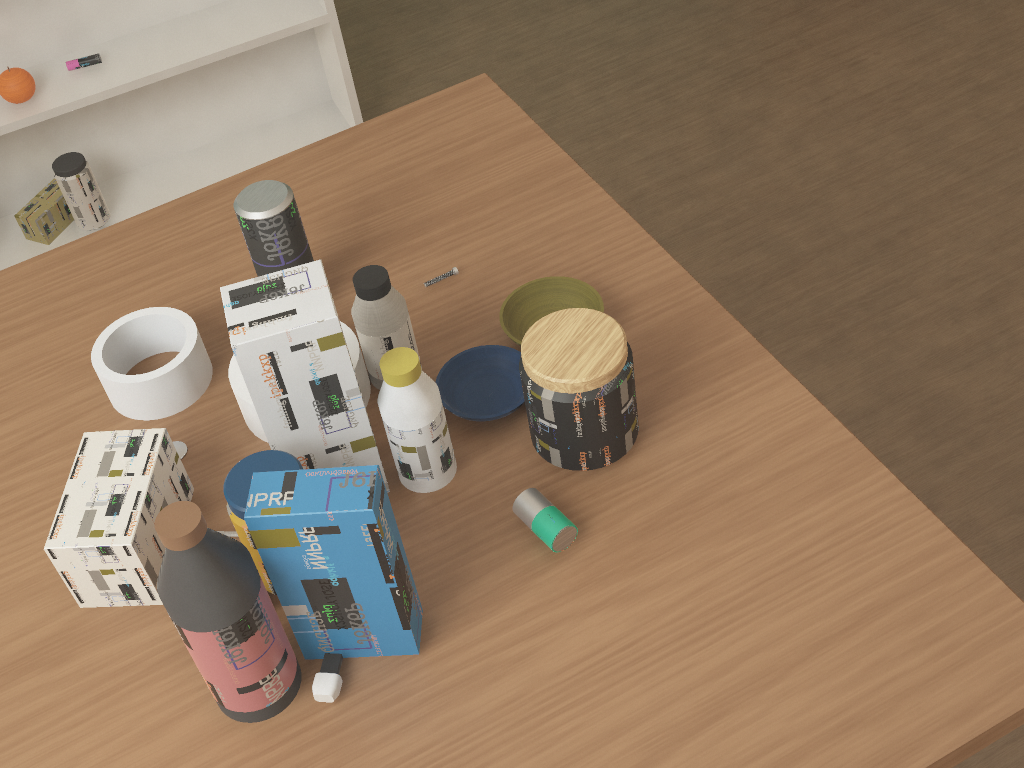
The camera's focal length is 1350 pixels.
<question>Next, the distance between the bottle at (415, 423) and the plug at (328, 679).</question>
<answer>approx. 20.2 cm</answer>
<question>Depth reading at the plug at (328, 679)?</question>
<answer>approx. 96.9 cm</answer>
<question>Along the viewing direction, how far away is the spot at pixel (315, 303)?</question>
<answer>approx. 97.0 cm</answer>
<question>Has the bottle at (415, 423) got more than 80 cm of space between it and the camera?</question>
<answer>yes</answer>
<question>What's the distance from my viewpoint to the spot at pixel (289, 424)?</question>
<answer>approx. 101.7 cm</answer>
<question>In three-dimensional space, how far apart are the spot at pixel (289, 424) and the spot at pixel (293, 368)?</question>
<answer>approx. 5.7 cm</answer>
